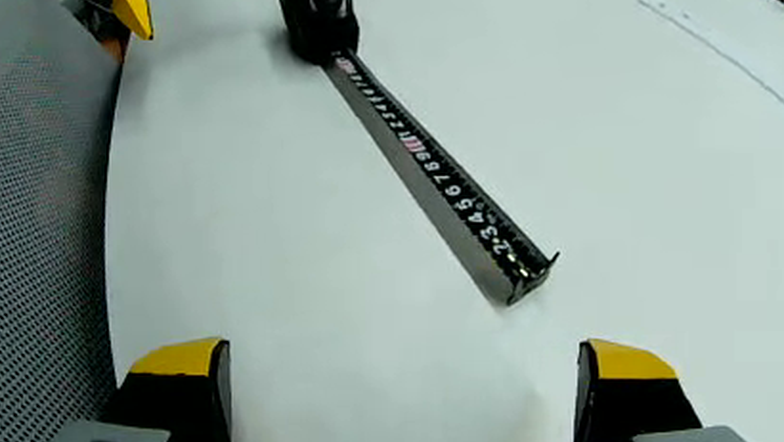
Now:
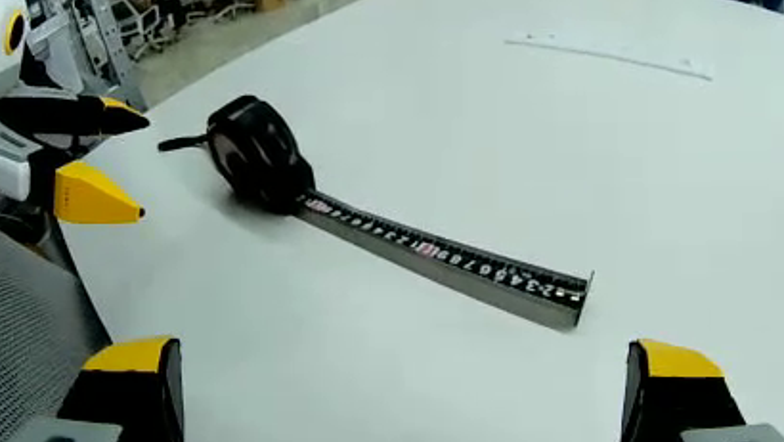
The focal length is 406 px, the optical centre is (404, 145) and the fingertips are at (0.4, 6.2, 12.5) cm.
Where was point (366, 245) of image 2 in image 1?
[361, 115]
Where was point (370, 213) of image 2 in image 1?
[386, 89]
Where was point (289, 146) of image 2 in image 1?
out of view
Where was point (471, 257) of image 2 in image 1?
[448, 171]
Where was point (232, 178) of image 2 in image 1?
[285, 15]
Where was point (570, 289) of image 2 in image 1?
[523, 260]
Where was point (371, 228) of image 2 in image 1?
[378, 102]
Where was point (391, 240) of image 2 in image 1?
[387, 120]
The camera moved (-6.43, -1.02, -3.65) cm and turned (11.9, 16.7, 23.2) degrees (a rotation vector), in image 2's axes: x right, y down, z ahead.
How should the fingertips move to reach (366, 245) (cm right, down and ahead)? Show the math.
Same point in image 1: (361, 115)
Lens distortion: small
Corrected for the turn = (361, 115) rotated by (-11.9, -16.7, -23.2) degrees = (244, 246)
Shift in x = 244 - 366 = -122 px
Pixels from centre = 244 - 404 = -160 px
Depth = (focal length * move right - pixels from centre * move ahead) / shift = (406 * (-6.43) - (-160) * (-3.65)) / (-122) = (-2610.58 - 584) / (-122) = -3194.58 / (-122) = 26.2 cm
Right of the camera: about -2.5 cm
Down from the camera: about 6.6 cm
From the fingertips = (right, down, depth) - fingertips = (-2.5, 6.6, 26.2) - (0.4, 6.2, 12.5) = (-2.9, 0.4, 13.7) cm
Between the fingers? no
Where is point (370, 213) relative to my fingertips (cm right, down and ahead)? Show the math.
Same point in image 1: (386, 89)
Lens distortion: small
Corrected for the turn = (386, 89) rotated by (-11.9, -16.7, -23.2) degrees = (261, 208)
Shift in x = 261 - 370 = -109 px
Pixels from centre = 261 - 404 = -143 px
Depth = (focal length * move right - pixels from centre * move ahead) / shift = (406 * (-6.43) - (-143) * (-3.65)) / (-109) = (-2610.58 - 521.95) / (-109) = -3132.53 / (-109) = 28.7 cm
Right of the camera = (x - centre x) * depth / focal length = (370 - 404) * 28.7 / 406 = -2.4 cm
Down from the camera = (y - centre y) * depth / focal length = (213 - 145) * 28.7 / 406 = 4.8 cm
From the fingertips = (right, down, depth) - fingertips = (-2.4, 4.8, 28.7) - (0.4, 6.2, 12.5) = (-2.8, -1.4, 16.2) cm
Between the fingers? no
